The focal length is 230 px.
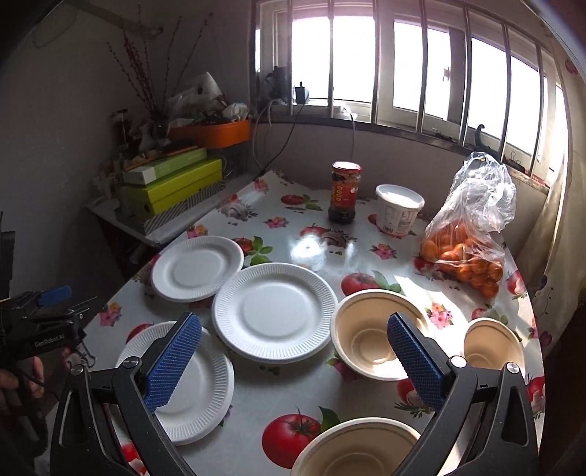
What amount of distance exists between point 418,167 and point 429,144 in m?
0.08

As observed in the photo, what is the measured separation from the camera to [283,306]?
0.32m

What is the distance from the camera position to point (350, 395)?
0.22 meters

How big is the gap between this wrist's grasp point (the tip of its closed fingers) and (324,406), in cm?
16.3

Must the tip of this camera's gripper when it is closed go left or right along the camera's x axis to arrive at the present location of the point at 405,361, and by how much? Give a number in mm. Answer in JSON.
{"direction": "right", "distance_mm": 50}

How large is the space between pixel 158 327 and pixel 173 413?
0.427 feet

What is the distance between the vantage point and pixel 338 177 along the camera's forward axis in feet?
1.50

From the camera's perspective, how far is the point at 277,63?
0.62 m

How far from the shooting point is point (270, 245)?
44.9 cm

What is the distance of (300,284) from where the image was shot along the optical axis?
352 mm

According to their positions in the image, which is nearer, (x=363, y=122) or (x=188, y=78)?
(x=363, y=122)

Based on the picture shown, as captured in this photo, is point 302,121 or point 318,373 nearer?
point 318,373

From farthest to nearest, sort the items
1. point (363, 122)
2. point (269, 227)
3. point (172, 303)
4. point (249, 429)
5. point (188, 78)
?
point (188, 78) → point (363, 122) → point (269, 227) → point (172, 303) → point (249, 429)

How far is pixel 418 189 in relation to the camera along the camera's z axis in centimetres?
59.2

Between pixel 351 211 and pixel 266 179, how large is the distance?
0.29 metres

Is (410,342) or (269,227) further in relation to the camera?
(269,227)

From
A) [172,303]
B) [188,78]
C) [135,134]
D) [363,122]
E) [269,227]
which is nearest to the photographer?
[172,303]

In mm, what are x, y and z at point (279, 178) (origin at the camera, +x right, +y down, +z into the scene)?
(-40, -227, 694)

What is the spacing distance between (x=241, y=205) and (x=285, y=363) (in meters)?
0.42

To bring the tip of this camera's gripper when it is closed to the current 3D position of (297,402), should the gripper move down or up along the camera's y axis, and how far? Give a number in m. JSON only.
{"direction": "down", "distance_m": 0.135}

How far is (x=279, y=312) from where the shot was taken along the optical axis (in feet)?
1.02

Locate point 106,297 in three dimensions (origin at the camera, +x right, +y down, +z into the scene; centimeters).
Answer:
(-104.6, 26.9, 93.1)

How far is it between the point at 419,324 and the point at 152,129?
3.496ft

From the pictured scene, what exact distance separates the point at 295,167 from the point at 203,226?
1.330ft

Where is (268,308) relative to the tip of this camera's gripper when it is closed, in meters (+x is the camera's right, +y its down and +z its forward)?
(-0.036, 0.049, 0.186)

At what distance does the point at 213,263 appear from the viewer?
0.40m

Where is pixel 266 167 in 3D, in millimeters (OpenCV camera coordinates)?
(-94, -298, 785)
